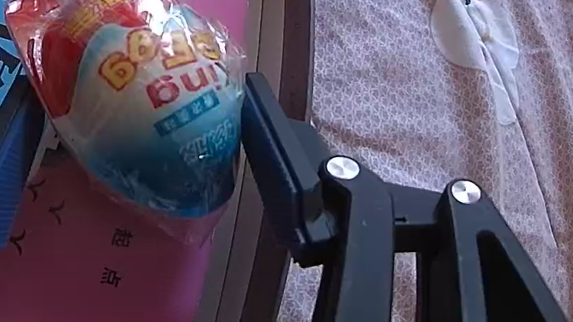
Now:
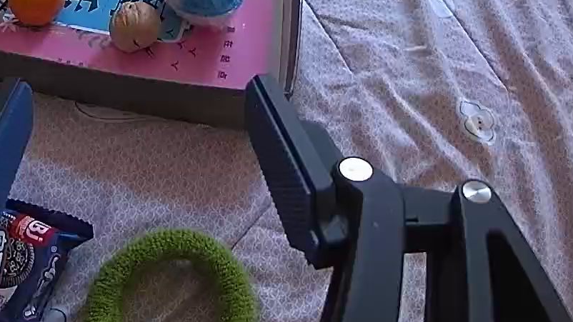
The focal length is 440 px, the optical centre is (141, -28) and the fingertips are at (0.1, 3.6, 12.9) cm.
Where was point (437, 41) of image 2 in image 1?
[499, 180]
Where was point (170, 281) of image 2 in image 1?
out of view
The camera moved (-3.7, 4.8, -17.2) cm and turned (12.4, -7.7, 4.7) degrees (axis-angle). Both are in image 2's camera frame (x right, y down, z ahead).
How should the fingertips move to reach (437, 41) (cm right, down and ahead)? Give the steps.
Match in image 1: (499, 180)
Lens distortion: too large to triangulate
Depth by eye ≈ 25.0 cm
Right of the camera ≈ 20.4 cm
Down from the camera ≈ 4.8 cm
Offset = (right, down, depth) - fingertips = (20.4, 4.8, 25.0) - (0.1, 3.6, 12.9) = (20.3, 1.2, 12.1) cm
Would the fingertips close on that exact spot? no
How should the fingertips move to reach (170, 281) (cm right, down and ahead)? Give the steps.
Match in image 1: out of view, so can't triangulate
Depth by eye ≈ 16.4 cm
Right of the camera ≈ 1.3 cm
Down from the camera ≈ 14.1 cm
Offset = (right, down, depth) - fingertips = (1.3, 14.1, 16.4) - (0.1, 3.6, 12.9) = (1.2, 10.5, 3.5) cm
Would the fingertips close on that exact spot? no
